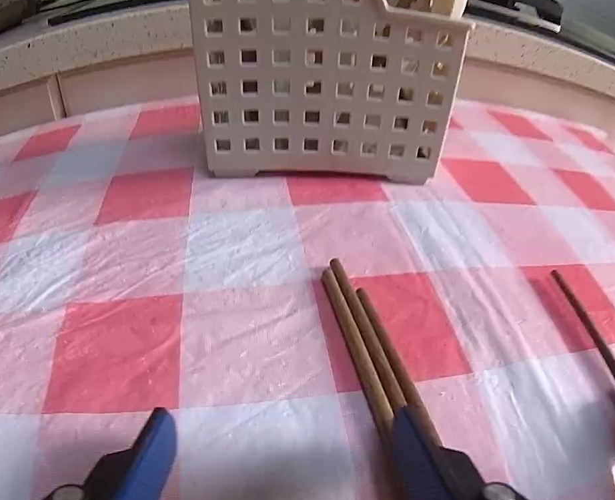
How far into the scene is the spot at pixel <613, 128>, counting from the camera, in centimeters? The spot at pixel <613, 128> sits about 44.6 centimeters away.
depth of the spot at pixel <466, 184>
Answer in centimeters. It's 26.3 centimeters away.
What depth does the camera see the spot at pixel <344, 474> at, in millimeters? Close to 118 millimeters.
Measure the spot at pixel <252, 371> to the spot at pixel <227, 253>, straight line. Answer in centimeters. It's about 6.8 centimeters.
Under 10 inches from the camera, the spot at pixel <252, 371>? Yes.
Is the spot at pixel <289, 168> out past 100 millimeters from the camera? Yes.
